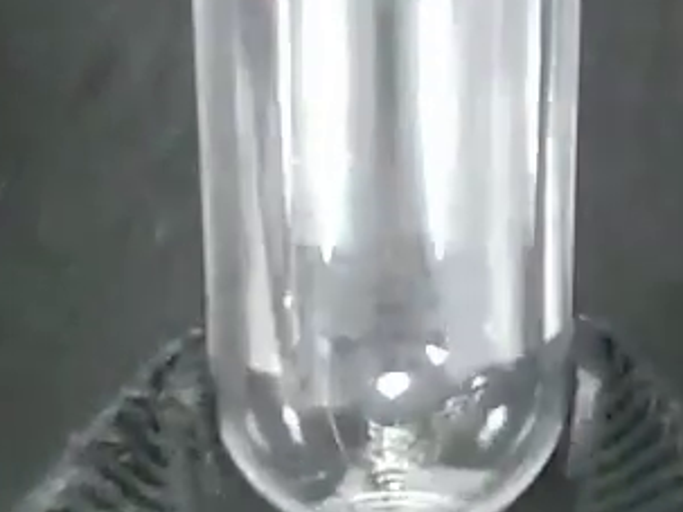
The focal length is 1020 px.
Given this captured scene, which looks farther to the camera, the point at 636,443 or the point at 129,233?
the point at 129,233

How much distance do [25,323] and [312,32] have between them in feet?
0.245

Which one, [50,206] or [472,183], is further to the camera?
[50,206]

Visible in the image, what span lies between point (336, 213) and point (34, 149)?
0.060 m

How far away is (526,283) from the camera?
0.111 m

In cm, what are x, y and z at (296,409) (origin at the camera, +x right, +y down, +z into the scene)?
(-0.5, 1.6, 11.1)

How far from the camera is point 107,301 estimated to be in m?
0.154

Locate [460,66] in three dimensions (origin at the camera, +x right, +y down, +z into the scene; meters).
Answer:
(0.012, -0.020, 0.104)

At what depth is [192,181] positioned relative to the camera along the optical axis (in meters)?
0.147

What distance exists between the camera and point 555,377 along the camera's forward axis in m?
0.115

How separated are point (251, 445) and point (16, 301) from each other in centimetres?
5.8

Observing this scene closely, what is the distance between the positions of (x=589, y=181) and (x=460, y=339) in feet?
0.145

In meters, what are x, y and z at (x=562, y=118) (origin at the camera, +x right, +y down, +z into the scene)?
(0.025, -0.015, 0.112)

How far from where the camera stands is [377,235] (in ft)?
0.351

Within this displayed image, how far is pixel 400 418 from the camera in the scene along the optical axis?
108 millimetres

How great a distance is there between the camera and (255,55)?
0.109 m

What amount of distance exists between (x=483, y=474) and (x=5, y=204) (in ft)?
0.268

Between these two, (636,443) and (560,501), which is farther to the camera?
(560,501)

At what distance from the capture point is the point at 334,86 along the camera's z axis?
105 mm

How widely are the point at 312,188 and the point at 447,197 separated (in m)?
0.014

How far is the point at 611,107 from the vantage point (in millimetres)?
138
